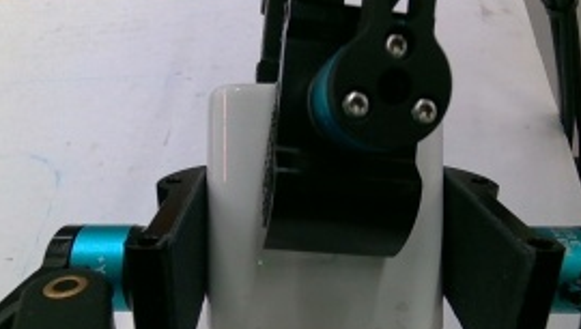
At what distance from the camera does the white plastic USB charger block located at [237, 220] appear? 8.6 cm
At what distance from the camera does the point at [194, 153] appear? 28.8 cm
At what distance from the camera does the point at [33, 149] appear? 30.8 cm
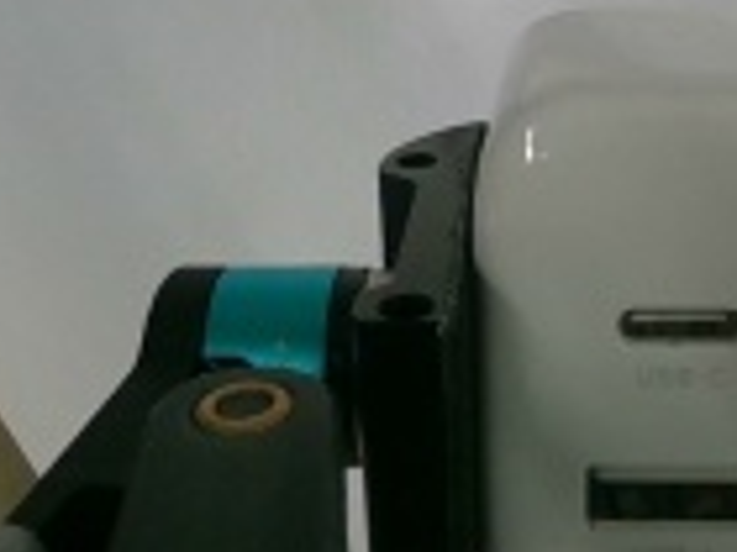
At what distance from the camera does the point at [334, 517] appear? 6.4 cm
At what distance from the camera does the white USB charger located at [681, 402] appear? 8.8 cm
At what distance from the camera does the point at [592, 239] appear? 8.4 cm
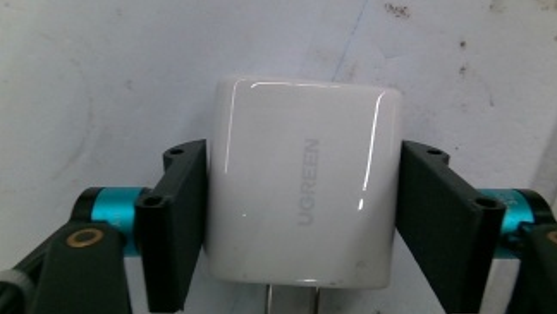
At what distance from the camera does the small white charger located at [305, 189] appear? 7.6 cm
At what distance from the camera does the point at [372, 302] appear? 11.4 cm
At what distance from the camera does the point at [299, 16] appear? 11.6 cm
